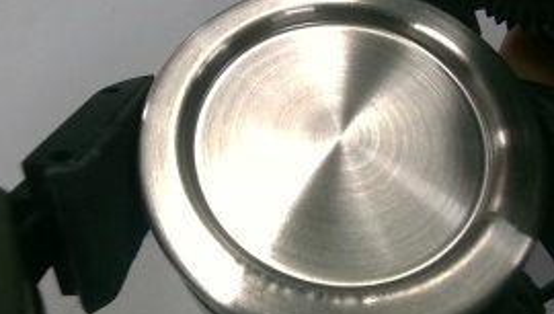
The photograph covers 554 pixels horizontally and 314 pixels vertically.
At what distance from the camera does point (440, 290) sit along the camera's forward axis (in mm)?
69

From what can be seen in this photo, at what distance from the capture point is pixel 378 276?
0.235 ft

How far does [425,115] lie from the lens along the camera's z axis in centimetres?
8.2

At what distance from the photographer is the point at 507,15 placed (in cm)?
11.0

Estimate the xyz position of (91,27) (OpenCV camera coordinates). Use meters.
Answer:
(-0.102, -0.072, 0.251)

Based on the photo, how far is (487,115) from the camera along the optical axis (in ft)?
0.264

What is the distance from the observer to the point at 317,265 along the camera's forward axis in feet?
0.239

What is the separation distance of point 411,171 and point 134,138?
2.07 inches

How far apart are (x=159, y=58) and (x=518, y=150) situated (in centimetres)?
20.4

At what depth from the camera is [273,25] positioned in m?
0.090

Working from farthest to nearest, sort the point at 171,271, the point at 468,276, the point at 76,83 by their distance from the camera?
the point at 76,83 > the point at 171,271 > the point at 468,276

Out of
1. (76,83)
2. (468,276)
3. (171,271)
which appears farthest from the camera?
(76,83)

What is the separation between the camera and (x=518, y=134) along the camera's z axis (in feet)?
0.256

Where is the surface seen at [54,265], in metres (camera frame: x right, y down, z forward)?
(-0.038, 0.019, 0.079)

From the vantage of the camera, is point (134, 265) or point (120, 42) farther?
point (120, 42)

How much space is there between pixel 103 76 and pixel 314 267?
0.658ft

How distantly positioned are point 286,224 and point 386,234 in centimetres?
1.7

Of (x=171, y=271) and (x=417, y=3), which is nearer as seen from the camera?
(x=417, y=3)

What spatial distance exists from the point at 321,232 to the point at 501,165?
0.034 meters

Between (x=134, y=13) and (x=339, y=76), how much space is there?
8.01 inches

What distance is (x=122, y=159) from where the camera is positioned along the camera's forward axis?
3.30 inches

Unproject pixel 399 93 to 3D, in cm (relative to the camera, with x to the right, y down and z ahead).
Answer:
(2.3, -1.2, 8.4)

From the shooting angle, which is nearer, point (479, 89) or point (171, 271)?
point (479, 89)
